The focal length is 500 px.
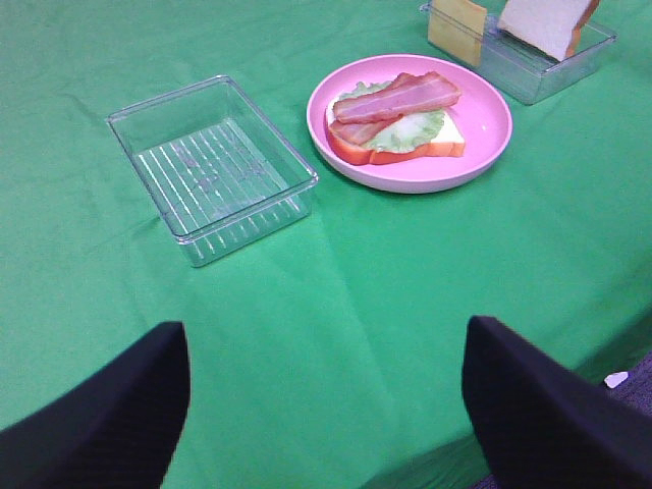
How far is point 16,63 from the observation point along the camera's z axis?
646 mm

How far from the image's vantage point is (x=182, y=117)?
0.539 metres

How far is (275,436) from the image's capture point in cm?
34.4

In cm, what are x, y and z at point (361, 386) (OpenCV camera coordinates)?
(2.7, 12.0, 36.7)

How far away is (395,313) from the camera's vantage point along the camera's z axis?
1.330 feet

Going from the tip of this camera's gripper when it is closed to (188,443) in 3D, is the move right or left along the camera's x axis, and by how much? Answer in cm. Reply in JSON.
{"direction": "left", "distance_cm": 9.1}

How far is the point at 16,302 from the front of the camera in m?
0.416

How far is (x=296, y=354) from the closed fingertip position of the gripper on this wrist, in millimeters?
272

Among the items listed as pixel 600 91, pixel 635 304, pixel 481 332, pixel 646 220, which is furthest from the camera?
pixel 600 91

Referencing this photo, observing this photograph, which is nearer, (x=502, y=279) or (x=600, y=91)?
(x=502, y=279)

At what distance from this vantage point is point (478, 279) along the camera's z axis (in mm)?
425

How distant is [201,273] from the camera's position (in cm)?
43.2

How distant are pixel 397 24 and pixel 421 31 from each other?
3.5 centimetres

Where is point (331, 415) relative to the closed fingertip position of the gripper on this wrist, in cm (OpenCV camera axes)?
(0.5, 10.3, 23.3)

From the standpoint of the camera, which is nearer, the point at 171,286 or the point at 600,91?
the point at 171,286

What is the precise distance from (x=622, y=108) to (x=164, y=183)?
51.0 cm

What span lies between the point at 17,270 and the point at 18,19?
0.467m

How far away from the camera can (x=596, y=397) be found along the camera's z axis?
8.2 centimetres

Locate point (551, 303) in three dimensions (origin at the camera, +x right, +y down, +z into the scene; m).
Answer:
(0.185, 0.066, 0.411)

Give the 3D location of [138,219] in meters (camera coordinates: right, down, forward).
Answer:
(-0.174, -0.003, 0.473)

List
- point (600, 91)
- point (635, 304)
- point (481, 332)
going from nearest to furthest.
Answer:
point (481, 332) → point (635, 304) → point (600, 91)

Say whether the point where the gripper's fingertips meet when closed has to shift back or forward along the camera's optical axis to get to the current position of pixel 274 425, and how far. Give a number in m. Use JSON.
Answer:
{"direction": "forward", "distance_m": 0.229}

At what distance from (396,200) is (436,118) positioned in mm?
103

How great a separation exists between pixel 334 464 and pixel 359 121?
318 millimetres

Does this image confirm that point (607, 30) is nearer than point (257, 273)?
No

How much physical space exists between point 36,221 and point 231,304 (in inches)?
8.38

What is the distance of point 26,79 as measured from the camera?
0.622 m
